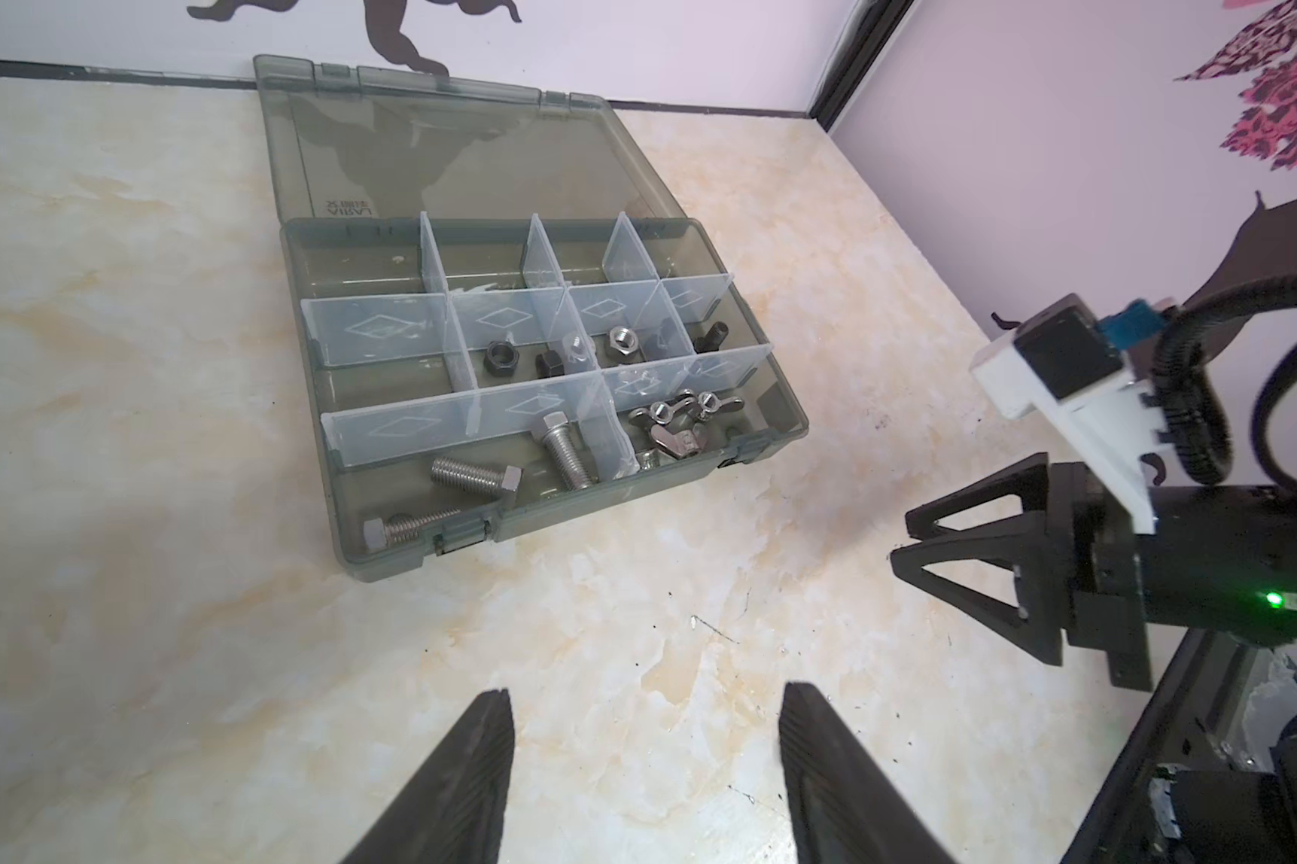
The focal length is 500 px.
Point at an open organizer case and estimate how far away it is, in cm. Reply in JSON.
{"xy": [576, 509], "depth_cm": 28.8}
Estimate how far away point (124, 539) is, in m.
0.23
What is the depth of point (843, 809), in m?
0.07
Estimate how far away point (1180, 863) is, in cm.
34.4
